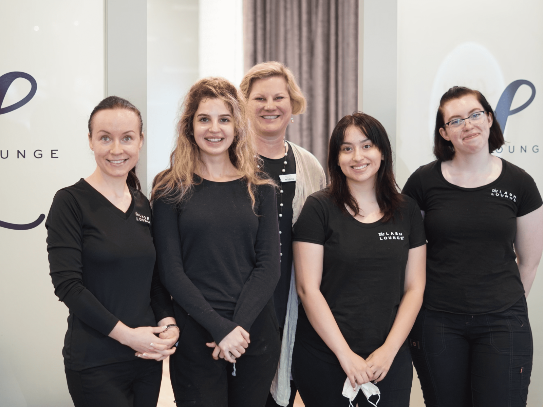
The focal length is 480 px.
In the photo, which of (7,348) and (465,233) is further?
(7,348)

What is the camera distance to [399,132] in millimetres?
2527

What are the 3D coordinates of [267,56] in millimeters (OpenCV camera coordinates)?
(-37, -1276, 4184)

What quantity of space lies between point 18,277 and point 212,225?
1.26 meters

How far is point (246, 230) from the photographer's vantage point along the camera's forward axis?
5.43 ft

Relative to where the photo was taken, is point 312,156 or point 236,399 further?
point 312,156

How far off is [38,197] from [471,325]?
200 centimetres

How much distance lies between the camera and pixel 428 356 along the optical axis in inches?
74.0

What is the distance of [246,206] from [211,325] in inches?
16.6

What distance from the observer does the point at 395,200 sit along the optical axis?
1848 millimetres

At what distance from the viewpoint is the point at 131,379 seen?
5.10 ft

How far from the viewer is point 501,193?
188 centimetres

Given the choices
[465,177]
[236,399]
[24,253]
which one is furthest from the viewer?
[24,253]

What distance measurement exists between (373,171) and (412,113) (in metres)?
0.85

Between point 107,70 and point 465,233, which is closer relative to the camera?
point 465,233

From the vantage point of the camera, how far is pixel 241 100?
1.79 metres

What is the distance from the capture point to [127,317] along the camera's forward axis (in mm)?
1548

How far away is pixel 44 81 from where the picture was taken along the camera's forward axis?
227 cm

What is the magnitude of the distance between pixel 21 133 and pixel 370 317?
5.90 ft

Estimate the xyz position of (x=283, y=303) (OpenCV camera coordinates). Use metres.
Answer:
(0.05, 0.41, 1.97)

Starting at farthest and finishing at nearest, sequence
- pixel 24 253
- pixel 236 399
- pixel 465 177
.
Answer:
pixel 24 253, pixel 465 177, pixel 236 399

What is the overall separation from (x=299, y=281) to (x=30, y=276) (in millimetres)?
1363

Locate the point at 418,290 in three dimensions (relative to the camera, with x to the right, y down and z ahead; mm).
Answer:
(559, 331, 1829)
